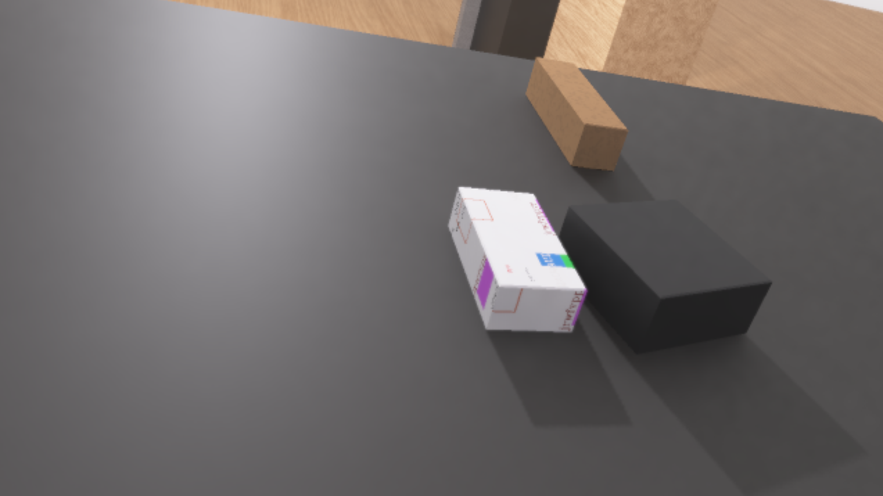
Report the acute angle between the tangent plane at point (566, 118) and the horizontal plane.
90°
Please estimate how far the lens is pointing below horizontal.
32°
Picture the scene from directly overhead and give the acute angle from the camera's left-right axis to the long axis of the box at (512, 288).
79°
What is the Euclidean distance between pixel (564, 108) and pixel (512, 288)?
23 centimeters
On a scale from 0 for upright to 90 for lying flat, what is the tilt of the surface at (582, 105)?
89°
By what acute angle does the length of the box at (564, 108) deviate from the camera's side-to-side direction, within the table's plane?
79°
